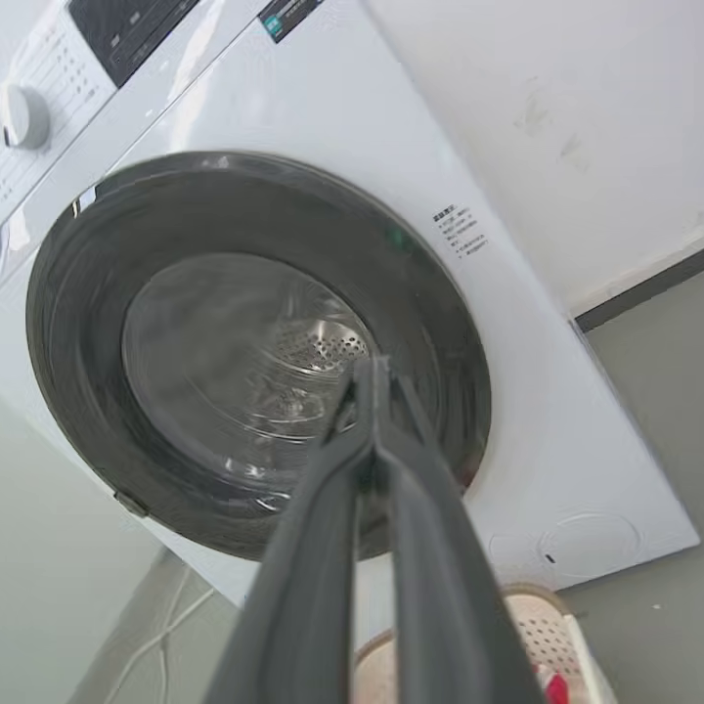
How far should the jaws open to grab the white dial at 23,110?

Approximately 4.0 centimetres.

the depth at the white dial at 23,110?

The white dial at 23,110 sits about 41.7 centimetres away.

